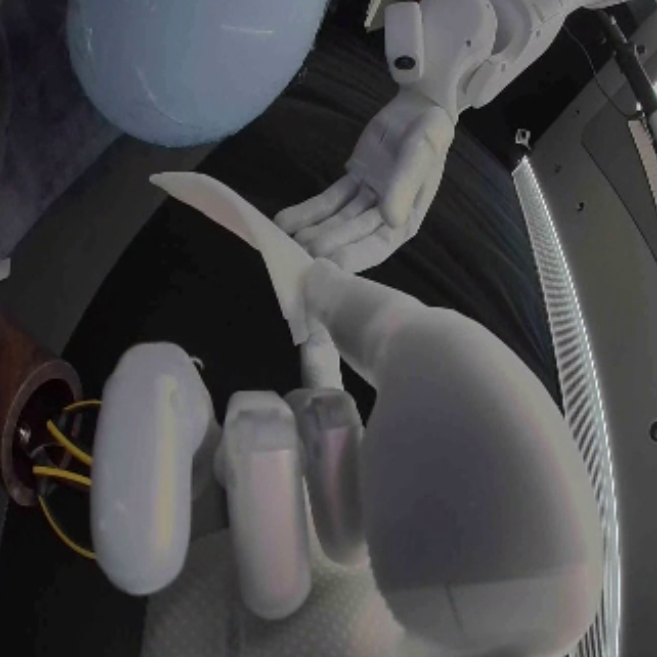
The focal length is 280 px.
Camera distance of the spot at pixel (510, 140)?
Looks like 237.0 centimeters.
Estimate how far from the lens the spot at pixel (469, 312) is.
That's 108.1 centimeters.
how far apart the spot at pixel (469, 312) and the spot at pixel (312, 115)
Around 105.4 centimeters, point to point.
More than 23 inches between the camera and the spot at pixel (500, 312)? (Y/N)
Y
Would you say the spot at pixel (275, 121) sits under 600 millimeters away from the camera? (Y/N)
N
